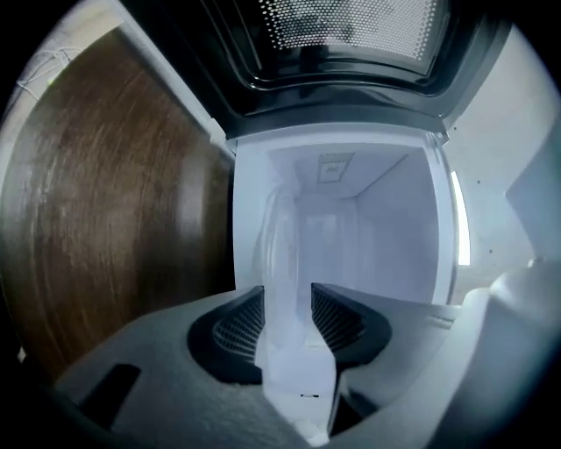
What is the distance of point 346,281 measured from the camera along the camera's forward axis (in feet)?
0.708

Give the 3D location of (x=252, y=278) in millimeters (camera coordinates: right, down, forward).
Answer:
(-28, 50, 112)

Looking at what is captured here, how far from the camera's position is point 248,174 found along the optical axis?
0.357 feet

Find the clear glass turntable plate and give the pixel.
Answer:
(280,255)

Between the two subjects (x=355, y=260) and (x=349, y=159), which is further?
(x=355, y=260)

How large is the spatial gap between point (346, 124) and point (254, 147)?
0.290 feet

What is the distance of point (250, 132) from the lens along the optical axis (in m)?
0.103

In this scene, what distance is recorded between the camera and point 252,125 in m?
0.096

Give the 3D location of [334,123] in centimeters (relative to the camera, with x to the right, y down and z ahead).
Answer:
(4.5, -9.0, 9.7)

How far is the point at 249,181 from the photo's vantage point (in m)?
0.108

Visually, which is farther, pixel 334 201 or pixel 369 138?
pixel 334 201

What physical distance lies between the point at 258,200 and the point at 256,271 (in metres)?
0.060

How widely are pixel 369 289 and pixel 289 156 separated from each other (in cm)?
22.9

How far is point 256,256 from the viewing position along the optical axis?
104mm

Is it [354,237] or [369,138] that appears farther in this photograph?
[354,237]

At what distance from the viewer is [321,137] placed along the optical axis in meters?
0.103

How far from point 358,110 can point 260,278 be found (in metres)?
0.164

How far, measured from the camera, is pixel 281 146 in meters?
0.109
